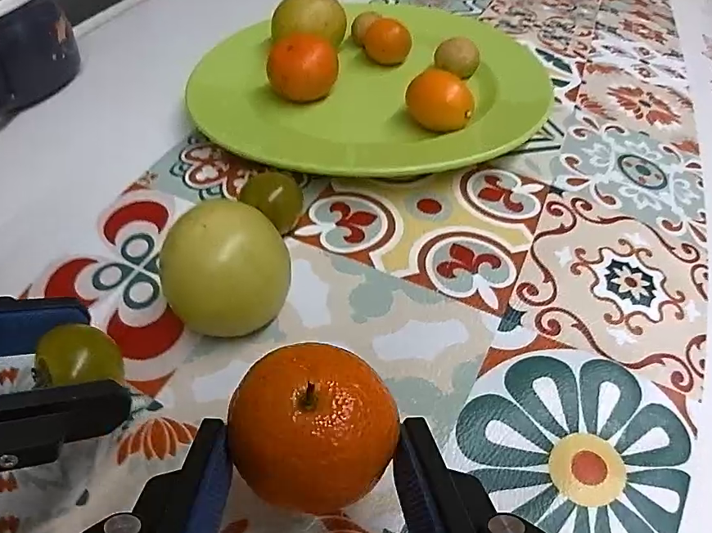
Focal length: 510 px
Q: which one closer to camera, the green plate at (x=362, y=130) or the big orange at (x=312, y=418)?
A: the big orange
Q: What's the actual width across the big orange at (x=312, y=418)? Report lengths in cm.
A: 3.7cm
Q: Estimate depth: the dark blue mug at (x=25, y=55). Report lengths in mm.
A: 305mm
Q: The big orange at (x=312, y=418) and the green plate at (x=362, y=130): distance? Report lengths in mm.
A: 194mm
